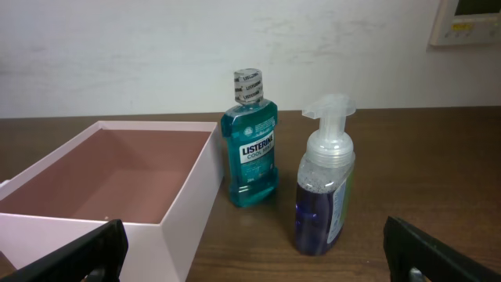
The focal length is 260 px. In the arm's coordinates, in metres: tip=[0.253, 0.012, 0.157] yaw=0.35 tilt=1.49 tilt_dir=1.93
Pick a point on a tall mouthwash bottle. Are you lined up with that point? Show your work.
Tall mouthwash bottle: pixel (250, 149)
Going straight down, the gripper lands: below the image
Gap right in the image: about -0.003 m
Gap up in the image: about 0.195 m
Image right, in the arm's axes = (cos(yaw), sin(yaw)) = (cos(0.35), sin(0.35)) = (0.939, 0.343)
Image up, in the arm's axes = (-sin(yaw), cos(yaw)) = (-0.343, 0.939)
Move = gap right * image right + gap up * image up = -0.003 * (0.939, 0.343) + 0.195 * (-0.343, 0.939) = (-0.070, 0.182) m
Target = tip + move = (0.253, 0.012) + (-0.070, 0.182) = (0.183, 0.194) m
Distance to move = sqrt((-0.070)^2 + 0.182^2) = 0.195 m
Lined up (within 0.02 m)? 0.195 >= 0.02, so no
